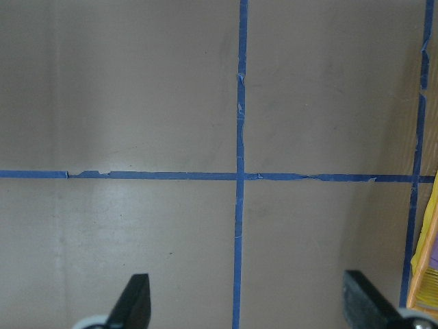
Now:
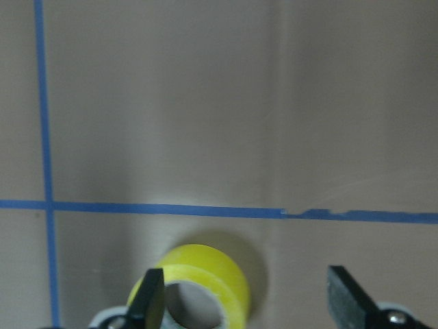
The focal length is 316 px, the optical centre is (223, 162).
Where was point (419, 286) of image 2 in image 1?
[154, 229]
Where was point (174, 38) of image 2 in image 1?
out of view
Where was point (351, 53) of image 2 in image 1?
[102, 71]
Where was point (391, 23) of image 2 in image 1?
[126, 54]
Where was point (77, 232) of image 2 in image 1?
out of view
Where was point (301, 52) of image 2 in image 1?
[70, 68]
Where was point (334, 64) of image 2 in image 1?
[92, 78]
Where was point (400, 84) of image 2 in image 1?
[134, 94]
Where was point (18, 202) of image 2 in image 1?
out of view
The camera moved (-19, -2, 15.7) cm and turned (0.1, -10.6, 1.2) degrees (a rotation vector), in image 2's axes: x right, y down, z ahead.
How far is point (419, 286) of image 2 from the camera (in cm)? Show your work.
Match in image 1: (154, 229)
Lens distortion: small
Without the rotation = (154, 229) rotated by (-0.1, 10.6, -1.2) degrees = (215, 229)
Shift in x = 215 − 419 = -204 px
Pixels from centre = 215 − 223 = -8 px
Depth = (focal length × move right − pixels from centre × move ahead) ÷ shift = (316 × (-19) − (-8) × 15.7) ÷ (-204) = (-6004 − (-125.6)) ÷ (-204) = -5878.4 ÷ (-204) = 28.8 cm
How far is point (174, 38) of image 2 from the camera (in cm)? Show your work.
Match in image 1: out of view, so can't triangulate
Depth by eye ≈ 29.8 cm
